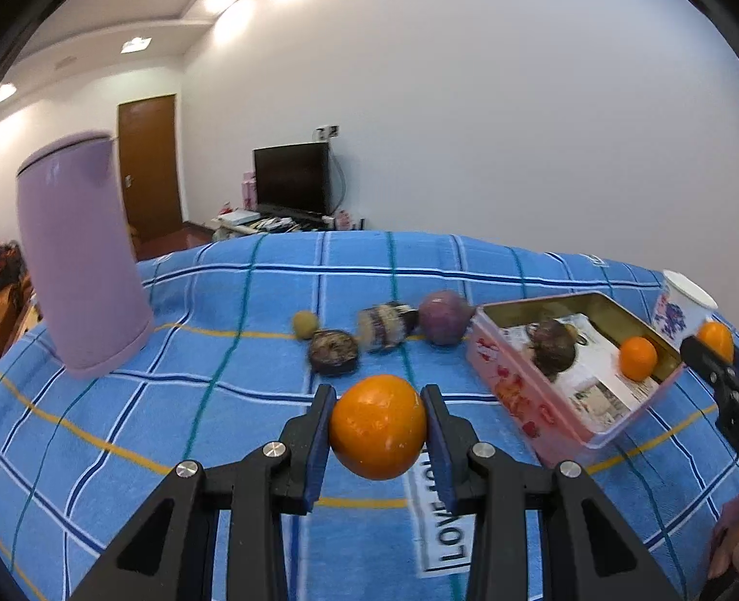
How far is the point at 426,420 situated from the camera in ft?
0.32

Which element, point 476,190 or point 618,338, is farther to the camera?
point 476,190

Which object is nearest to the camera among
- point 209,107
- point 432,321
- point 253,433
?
point 253,433

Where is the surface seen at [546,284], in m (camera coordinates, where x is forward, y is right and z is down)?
(0.314, 0.214, -0.022)

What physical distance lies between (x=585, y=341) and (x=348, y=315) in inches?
10.34

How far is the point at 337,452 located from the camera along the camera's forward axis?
91mm

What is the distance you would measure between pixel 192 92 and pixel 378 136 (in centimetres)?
311.2

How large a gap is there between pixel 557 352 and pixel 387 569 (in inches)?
6.52

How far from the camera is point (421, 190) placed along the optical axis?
1390mm

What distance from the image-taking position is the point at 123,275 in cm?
21.9

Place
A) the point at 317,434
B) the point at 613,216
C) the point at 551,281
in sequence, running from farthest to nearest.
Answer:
1. the point at 613,216
2. the point at 551,281
3. the point at 317,434

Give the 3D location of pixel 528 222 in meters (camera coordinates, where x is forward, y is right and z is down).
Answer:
(1.114, 0.675, -0.342)

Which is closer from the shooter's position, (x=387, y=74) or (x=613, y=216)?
(x=613, y=216)

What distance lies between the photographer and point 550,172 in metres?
0.97

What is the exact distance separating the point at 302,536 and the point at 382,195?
1.59 metres

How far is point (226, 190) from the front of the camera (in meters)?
2.64

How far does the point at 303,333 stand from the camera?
26.4 centimetres

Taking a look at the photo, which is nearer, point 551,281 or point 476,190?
point 551,281

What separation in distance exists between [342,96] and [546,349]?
1798mm

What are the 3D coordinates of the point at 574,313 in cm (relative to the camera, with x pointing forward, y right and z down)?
(29.1, 24.2, 1.2)

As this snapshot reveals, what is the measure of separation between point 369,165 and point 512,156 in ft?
2.56

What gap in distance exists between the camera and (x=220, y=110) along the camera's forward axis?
7.468ft

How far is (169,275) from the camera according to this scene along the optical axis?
31.4 centimetres
